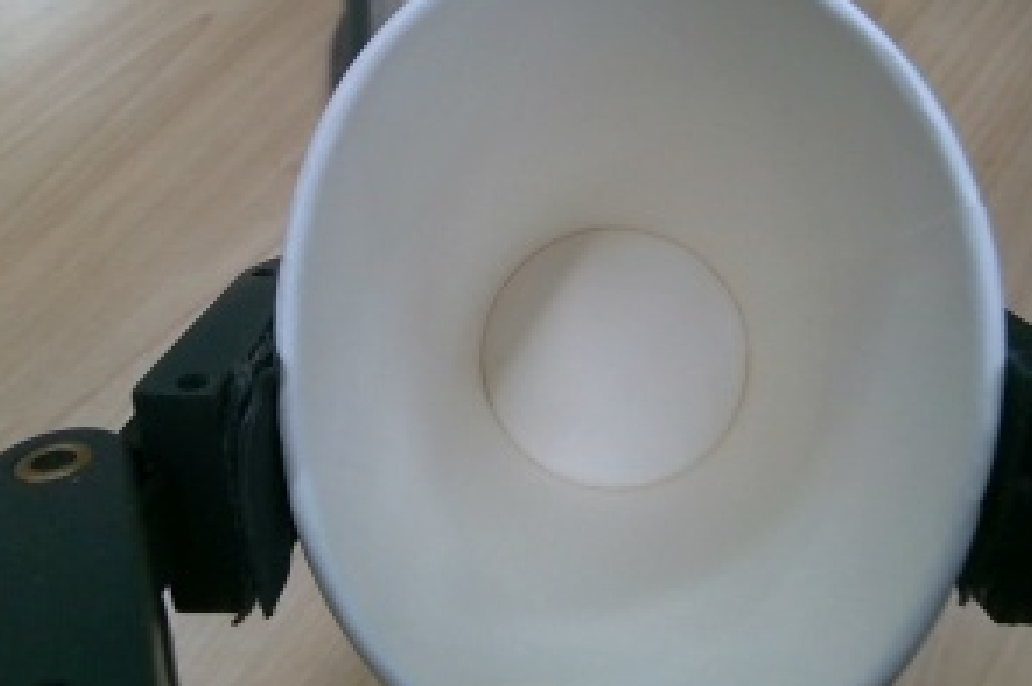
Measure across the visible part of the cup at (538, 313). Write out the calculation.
Physical span ≈ 7.1 cm
Endpoints: (281, 313), (1002, 313)
Span in the image = 1002 - 281 = 721 px
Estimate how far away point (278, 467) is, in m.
0.077
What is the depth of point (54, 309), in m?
0.197
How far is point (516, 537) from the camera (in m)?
0.101
